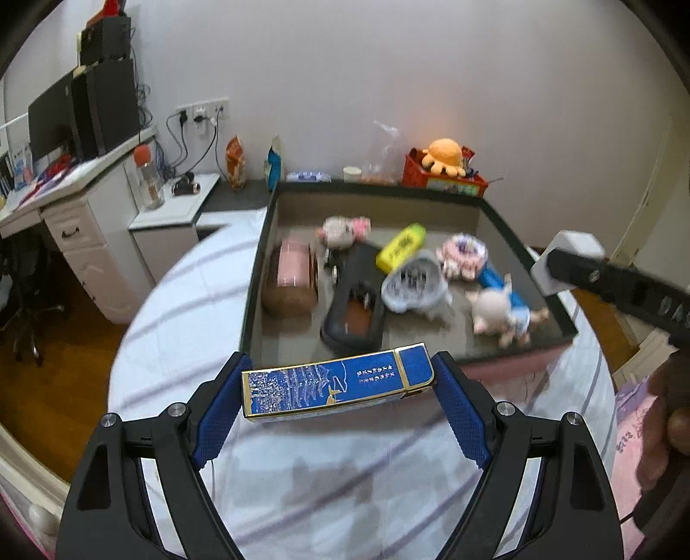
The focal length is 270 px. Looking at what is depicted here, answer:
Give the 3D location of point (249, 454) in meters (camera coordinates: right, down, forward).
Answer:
(-0.060, 0.116, 0.146)

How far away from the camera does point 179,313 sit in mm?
217

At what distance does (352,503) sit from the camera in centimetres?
12.8

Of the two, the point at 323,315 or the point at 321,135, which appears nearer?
the point at 323,315

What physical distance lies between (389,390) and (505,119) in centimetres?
142.5

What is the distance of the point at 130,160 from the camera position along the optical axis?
68.8 centimetres

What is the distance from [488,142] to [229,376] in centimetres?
141.4

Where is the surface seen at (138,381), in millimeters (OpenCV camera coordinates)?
(-167, 82, 165)

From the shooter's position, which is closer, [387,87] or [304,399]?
[304,399]

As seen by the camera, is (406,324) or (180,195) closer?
(406,324)

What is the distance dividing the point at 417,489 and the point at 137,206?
1183mm

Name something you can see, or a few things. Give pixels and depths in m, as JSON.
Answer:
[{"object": "pink-topped brown box", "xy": [290, 280], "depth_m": 0.199}, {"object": "shallow dark-rimmed tray", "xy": [255, 276], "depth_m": 0.188}, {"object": "striped white bedsheet", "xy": [186, 297], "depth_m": 0.231}, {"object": "grey-white open-mouthed toy", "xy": [412, 282], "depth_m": 0.222}, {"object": "brown inner panel", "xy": [354, 308], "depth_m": 0.203}]

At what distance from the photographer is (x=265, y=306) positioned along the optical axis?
21.1 cm

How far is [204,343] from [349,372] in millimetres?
157

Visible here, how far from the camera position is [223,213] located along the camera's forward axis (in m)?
0.893

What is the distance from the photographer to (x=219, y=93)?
2.611ft

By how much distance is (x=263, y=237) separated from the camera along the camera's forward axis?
0.726ft

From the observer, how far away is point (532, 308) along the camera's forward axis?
0.228 metres
